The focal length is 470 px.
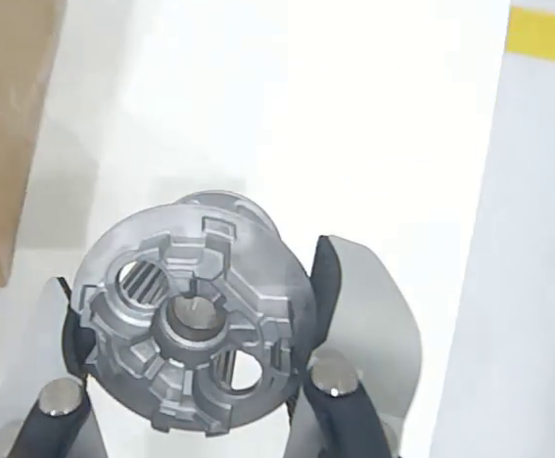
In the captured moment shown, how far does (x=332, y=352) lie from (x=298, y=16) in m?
0.331

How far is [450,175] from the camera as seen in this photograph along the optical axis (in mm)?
361

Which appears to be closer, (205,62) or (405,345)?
(405,345)

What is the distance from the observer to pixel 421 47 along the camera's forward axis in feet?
1.207

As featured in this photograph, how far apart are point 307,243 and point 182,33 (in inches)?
7.40

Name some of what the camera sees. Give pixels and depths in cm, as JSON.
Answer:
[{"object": "table", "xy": [232, 29], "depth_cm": 36.3}]

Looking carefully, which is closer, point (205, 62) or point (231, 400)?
point (231, 400)

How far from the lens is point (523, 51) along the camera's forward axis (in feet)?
3.392

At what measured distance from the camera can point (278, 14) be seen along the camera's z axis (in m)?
0.365

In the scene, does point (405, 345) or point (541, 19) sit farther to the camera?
point (541, 19)

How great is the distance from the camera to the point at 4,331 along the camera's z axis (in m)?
0.338

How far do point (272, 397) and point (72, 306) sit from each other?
0.052 meters

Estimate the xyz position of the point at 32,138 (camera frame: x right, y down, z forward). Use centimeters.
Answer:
(-18.9, -6.7, 34.5)

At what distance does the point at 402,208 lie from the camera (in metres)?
0.357

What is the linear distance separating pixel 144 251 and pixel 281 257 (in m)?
0.031

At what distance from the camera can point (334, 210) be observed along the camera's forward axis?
14.01 inches

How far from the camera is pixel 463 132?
36.4 centimetres

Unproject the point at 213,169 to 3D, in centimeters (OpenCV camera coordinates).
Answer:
(-4.9, -4.0, 35.5)
